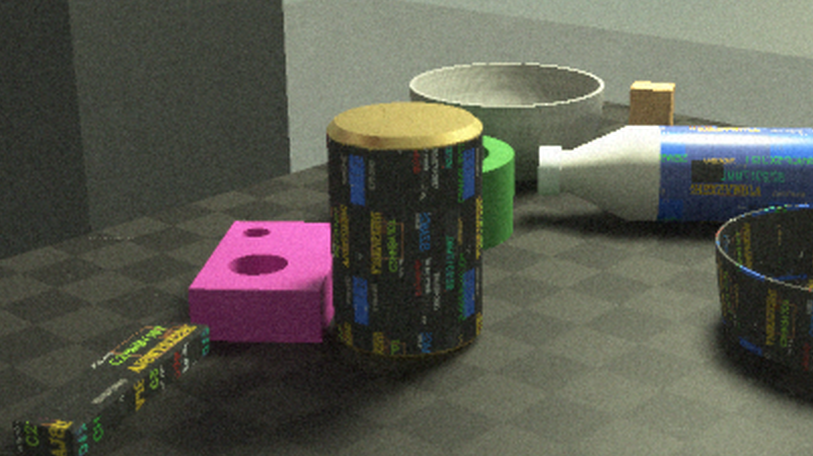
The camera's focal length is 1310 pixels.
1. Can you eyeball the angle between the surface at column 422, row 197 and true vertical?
0 deg
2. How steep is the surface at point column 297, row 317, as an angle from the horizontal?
90 deg
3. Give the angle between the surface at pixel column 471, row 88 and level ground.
81 deg
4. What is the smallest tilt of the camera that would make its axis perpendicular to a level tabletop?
71 deg
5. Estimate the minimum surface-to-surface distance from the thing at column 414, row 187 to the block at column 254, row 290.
0.4 centimeters
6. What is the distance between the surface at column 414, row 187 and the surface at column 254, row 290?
10.3 centimeters
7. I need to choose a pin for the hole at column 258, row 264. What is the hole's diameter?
3.1 centimeters
